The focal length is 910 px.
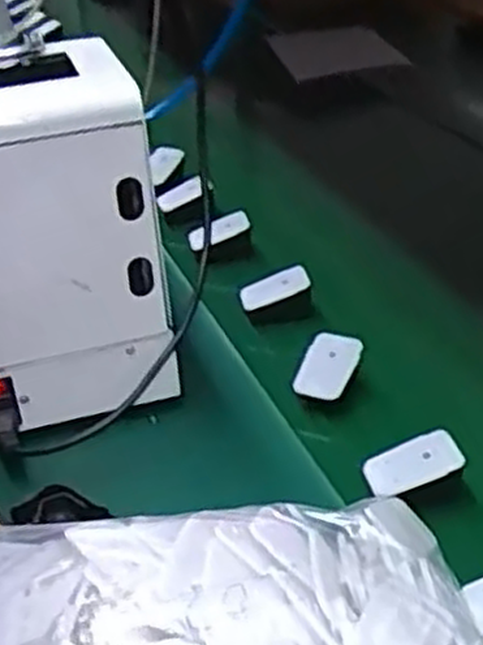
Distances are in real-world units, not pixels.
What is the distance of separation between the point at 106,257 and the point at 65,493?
18.2 centimetres

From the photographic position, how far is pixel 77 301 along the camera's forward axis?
28.06 inches

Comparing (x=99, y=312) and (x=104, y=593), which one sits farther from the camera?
(x=99, y=312)

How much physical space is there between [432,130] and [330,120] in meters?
0.18

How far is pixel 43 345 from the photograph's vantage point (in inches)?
28.44

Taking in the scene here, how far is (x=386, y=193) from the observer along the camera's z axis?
169.8cm

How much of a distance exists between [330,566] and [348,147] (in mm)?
1264

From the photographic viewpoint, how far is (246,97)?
166.2cm

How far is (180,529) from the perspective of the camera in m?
0.51

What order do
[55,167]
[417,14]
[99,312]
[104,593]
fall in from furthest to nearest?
[417,14] > [99,312] > [55,167] > [104,593]

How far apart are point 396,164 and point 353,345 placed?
95.0 cm

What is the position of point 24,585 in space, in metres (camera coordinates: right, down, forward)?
(-0.125, 0.151, 0.511)

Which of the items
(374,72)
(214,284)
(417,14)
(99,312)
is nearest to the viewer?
(99,312)

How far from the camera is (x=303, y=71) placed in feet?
5.42

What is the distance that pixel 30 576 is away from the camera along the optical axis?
518mm

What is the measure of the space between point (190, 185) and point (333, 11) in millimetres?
1010

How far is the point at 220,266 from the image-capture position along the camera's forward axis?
1023 millimetres

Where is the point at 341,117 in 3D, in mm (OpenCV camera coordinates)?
(175, -357, 1648)

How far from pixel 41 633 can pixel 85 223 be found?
319mm

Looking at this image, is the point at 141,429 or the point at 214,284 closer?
the point at 141,429

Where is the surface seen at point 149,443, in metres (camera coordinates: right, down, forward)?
(-0.079, 0.104, 0.775)

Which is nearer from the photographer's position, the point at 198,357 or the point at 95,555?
the point at 95,555

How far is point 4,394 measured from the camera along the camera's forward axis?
2.402 ft
